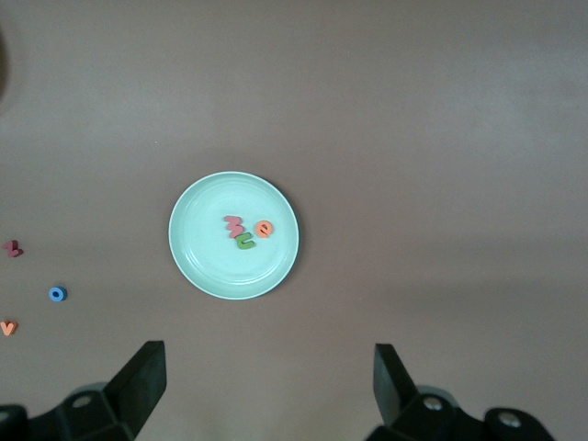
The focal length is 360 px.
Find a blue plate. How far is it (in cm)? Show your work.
Position in the image: (230, 271)
Endpoints: (169, 235), (298, 235)
Size in pixels = 298 - 169 = 129 px
Actual size ≈ 19.8 cm
Distance = focal length · actual size / size in pixels = 360 · 19.8 / 129 = 55.3 cm
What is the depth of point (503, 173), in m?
0.524
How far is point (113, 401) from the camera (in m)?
0.112
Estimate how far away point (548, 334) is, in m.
0.562
